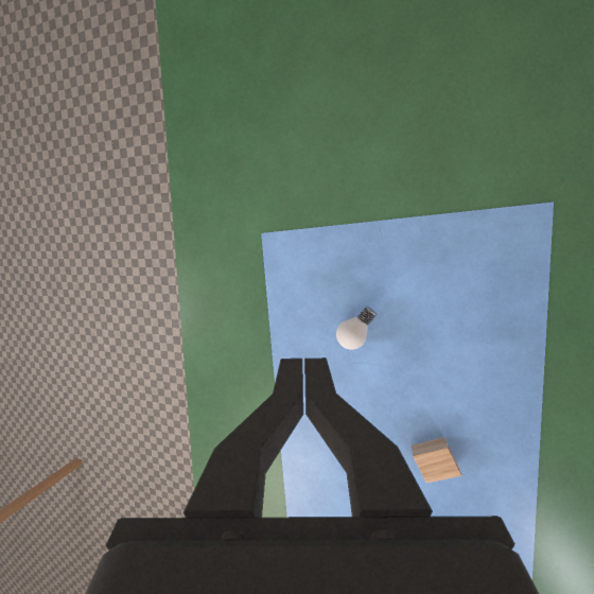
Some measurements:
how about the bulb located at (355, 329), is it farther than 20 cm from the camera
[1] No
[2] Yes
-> [2] Yes
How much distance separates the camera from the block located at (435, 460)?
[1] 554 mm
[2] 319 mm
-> [2] 319 mm
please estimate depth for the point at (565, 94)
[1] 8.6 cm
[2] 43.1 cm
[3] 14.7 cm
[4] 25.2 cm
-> [4] 25.2 cm
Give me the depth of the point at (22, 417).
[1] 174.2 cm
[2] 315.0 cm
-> [1] 174.2 cm
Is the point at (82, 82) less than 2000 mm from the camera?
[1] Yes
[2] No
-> [1] Yes
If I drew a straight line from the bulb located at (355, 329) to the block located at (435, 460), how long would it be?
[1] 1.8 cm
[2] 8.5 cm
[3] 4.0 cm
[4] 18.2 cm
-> [4] 18.2 cm
